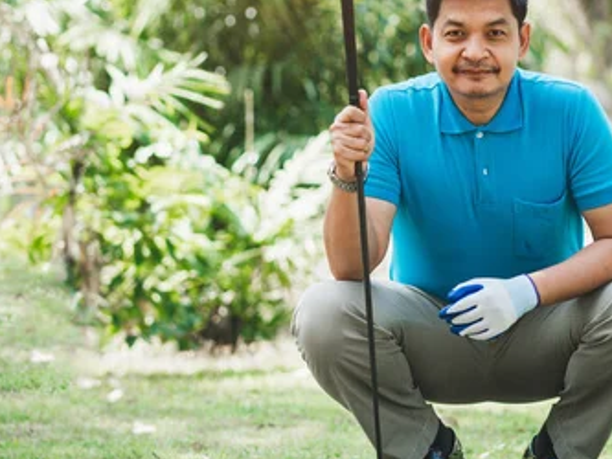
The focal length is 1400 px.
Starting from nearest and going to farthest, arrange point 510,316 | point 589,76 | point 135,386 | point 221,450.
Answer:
point 510,316, point 221,450, point 135,386, point 589,76

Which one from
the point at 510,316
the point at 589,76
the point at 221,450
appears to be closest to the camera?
the point at 510,316

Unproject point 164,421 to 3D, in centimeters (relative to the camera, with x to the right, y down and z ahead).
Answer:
(-46, 63, 461)

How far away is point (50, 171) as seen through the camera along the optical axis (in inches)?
229

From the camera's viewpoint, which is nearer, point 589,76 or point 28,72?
point 28,72

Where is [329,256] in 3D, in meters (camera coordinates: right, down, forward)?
(0.05, 0.06, 3.16)

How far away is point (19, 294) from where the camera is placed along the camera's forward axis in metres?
5.79

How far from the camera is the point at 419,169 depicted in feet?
10.6

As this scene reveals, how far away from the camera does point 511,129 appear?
325 cm

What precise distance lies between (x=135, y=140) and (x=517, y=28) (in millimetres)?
3076

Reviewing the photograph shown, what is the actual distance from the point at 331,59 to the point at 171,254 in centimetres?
184

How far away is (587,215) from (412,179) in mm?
410

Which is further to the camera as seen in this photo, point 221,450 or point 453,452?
point 221,450

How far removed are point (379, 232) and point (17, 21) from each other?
11.9 ft

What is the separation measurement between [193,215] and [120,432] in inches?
69.9

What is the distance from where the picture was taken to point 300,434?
4.44 m

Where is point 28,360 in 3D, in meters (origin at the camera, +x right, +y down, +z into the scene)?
(-1.03, 0.49, 5.24)

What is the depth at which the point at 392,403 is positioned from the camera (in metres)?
3.20

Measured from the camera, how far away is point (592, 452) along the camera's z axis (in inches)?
123

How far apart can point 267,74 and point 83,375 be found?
2339mm

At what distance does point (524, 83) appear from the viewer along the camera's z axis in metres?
3.34

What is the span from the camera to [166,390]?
531cm
